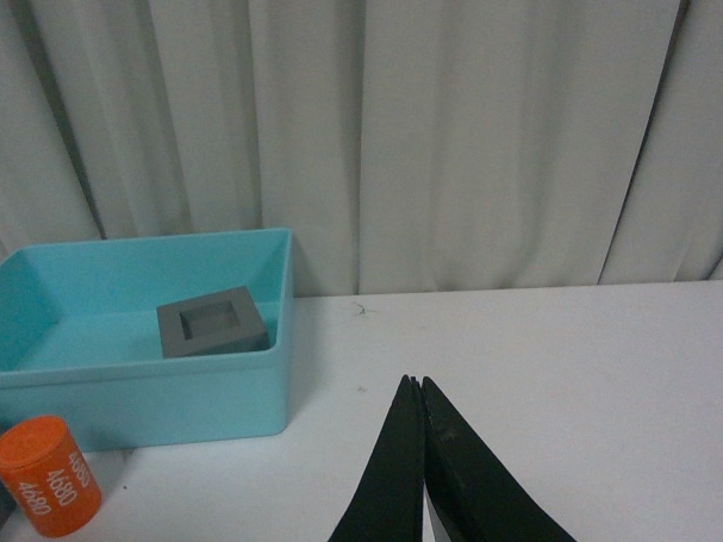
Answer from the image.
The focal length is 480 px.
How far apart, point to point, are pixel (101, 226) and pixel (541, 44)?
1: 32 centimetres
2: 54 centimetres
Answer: 2
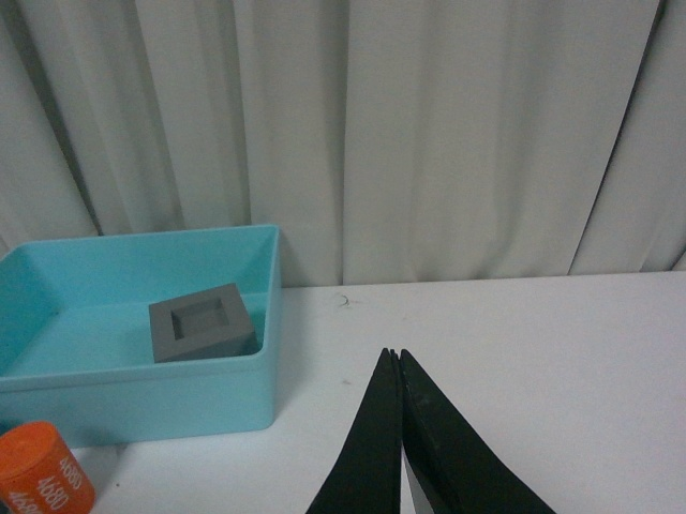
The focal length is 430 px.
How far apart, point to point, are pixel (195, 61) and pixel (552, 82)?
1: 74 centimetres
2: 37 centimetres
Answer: 2
